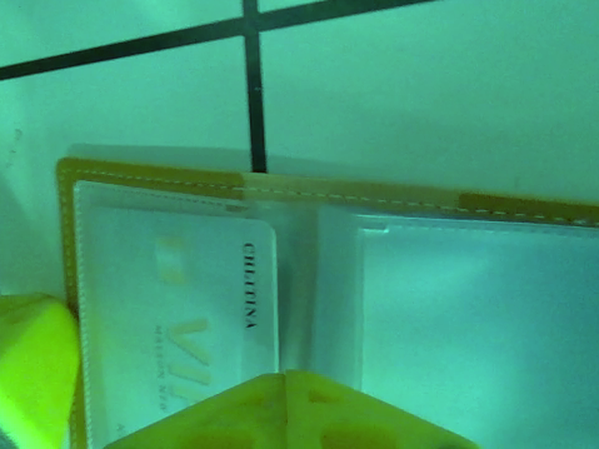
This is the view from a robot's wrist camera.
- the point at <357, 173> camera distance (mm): 99
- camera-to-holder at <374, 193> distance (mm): 98
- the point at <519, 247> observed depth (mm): 89
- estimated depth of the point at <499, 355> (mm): 92
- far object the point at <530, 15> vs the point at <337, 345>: point at <337, 345>
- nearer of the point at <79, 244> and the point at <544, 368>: point at <544, 368>
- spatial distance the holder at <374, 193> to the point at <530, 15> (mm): 40
